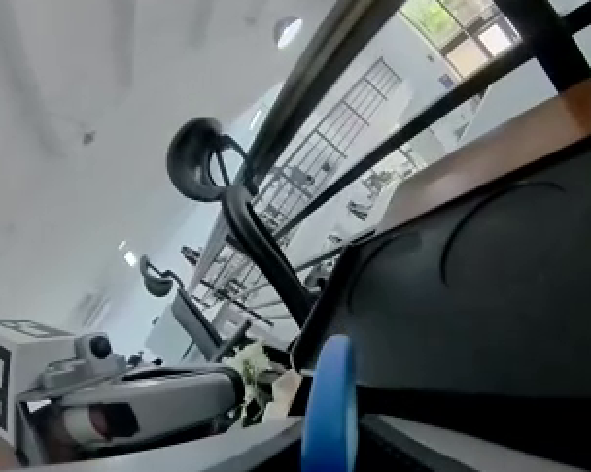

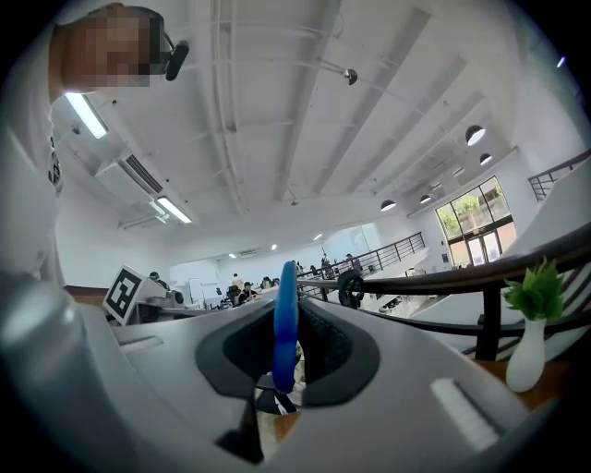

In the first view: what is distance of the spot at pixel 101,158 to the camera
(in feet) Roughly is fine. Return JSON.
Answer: {"value_ft": 13}
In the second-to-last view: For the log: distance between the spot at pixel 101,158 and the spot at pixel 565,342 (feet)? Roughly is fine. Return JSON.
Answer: {"value_ft": 17}
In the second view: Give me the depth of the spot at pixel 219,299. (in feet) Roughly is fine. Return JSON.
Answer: {"value_ft": 19}
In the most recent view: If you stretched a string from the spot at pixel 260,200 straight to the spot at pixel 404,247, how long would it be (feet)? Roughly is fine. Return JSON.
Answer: {"value_ft": 22}
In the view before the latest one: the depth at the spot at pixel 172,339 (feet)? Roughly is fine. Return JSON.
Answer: {"value_ft": 6}
